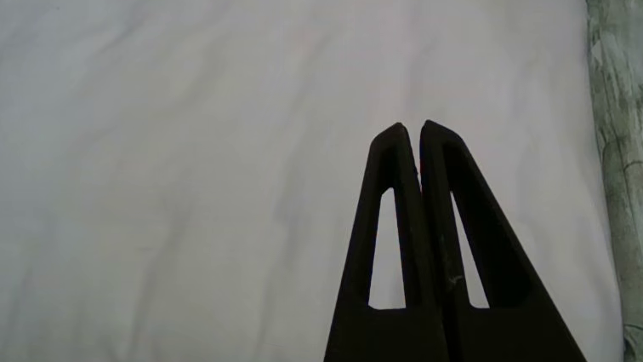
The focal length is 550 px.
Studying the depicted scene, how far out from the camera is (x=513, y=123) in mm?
320

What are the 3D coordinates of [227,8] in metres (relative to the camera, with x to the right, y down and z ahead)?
(-0.064, -0.119, 0.380)

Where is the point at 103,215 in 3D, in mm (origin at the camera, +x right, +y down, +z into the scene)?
(-123, 19, 322)

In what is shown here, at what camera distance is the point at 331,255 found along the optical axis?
0.300 m

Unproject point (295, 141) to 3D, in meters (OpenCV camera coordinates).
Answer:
(-0.015, -0.024, 0.330)

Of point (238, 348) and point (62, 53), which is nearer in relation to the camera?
point (238, 348)

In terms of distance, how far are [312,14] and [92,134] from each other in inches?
6.29

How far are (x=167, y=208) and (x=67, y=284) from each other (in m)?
0.065

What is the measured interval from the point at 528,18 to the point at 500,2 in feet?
0.073

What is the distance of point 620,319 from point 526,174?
0.296ft

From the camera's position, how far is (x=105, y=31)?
379mm

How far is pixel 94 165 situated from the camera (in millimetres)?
336

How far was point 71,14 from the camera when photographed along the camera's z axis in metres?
0.387

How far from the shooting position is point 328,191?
1.032ft

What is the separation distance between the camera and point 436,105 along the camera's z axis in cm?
33.1

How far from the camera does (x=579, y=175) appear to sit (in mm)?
299

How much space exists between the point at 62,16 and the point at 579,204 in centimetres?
35.7

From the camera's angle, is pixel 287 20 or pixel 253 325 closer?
pixel 253 325

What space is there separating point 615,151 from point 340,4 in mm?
200

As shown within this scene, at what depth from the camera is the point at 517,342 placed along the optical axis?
75mm
